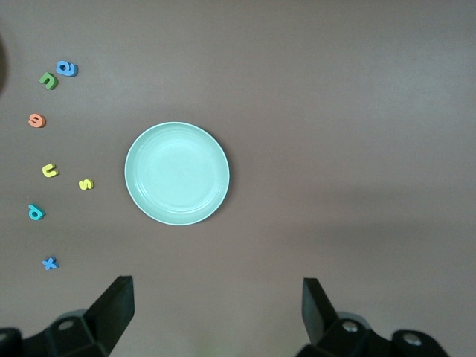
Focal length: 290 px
Input: Tell me how wide the blue plate is. I need it in meters. Reply in plain English.
Output: That'd be about 0.199 m.
